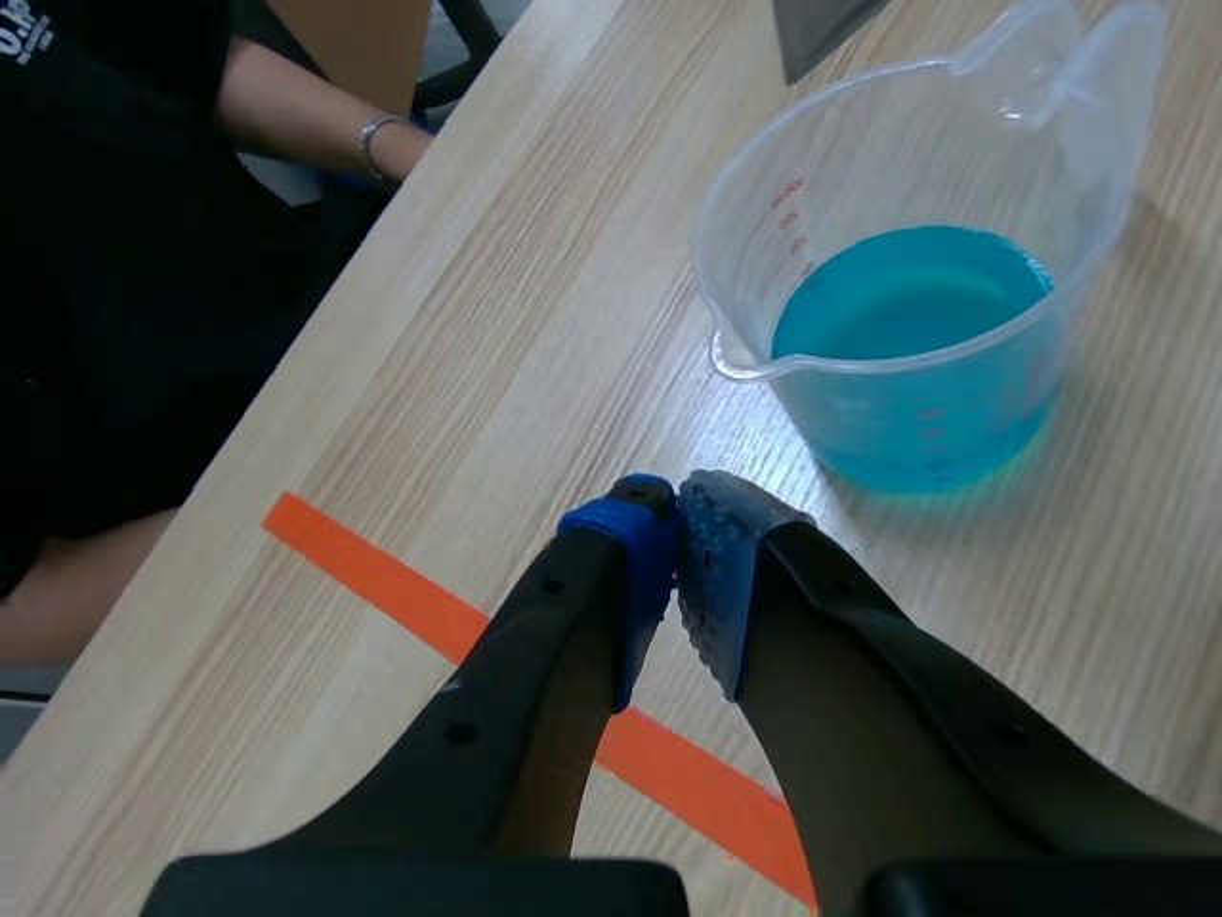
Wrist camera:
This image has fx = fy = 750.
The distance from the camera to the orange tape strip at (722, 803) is 21 cm.
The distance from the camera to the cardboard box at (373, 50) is 111 cm.
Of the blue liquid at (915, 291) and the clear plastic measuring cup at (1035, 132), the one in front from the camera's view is the clear plastic measuring cup.
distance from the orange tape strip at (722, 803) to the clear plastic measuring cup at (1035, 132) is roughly 19 cm
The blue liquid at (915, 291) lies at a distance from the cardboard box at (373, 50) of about 114 cm.
